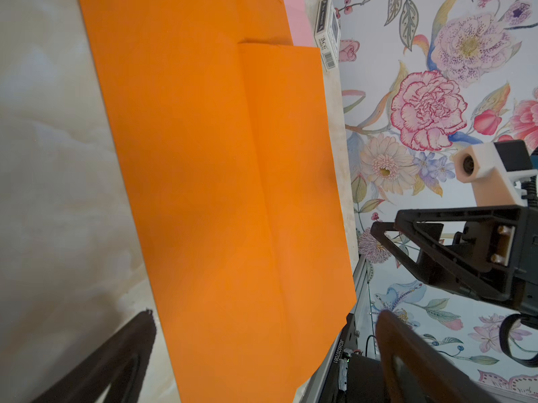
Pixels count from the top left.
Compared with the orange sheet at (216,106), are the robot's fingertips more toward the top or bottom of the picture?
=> bottom
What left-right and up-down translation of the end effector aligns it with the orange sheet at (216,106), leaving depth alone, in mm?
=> 33 mm left, 70 mm up
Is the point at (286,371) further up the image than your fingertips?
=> no
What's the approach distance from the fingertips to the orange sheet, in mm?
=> 98 mm
